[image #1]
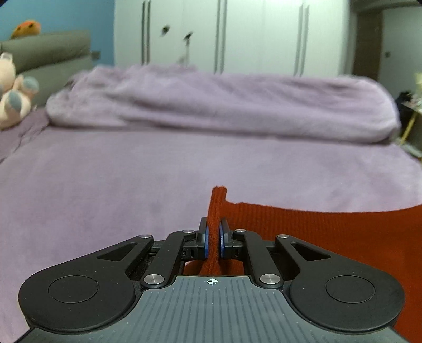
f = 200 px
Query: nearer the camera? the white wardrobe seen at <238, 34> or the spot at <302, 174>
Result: the spot at <302, 174>
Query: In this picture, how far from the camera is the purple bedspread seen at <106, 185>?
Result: 13.0 in
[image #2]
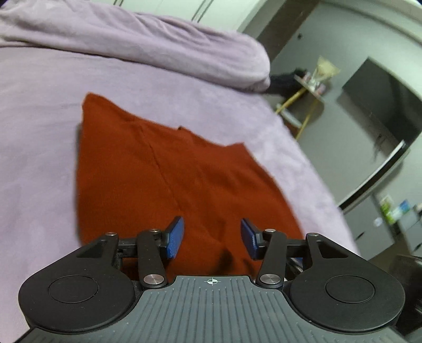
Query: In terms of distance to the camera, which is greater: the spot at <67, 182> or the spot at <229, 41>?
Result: the spot at <229, 41>
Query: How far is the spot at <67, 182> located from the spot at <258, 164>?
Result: 12.5 in
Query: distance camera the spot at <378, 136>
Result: 50.6 in
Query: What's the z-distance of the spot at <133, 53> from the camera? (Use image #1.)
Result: 67.7 in
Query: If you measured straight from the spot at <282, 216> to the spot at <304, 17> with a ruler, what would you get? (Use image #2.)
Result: 130.7 in
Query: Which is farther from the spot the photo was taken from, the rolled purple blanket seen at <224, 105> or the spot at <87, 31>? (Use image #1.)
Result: the spot at <87, 31>
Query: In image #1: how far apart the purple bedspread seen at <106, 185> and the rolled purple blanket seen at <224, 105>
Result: 15.0 in
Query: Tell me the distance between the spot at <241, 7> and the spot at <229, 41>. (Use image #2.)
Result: 51.9 in
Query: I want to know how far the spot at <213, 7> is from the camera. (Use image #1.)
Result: 54.2 in
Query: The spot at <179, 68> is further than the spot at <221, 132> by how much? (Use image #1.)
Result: 11.1 in
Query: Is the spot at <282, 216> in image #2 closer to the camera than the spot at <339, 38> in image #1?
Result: yes
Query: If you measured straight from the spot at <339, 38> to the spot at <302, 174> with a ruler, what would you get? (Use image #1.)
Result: 75.4 in
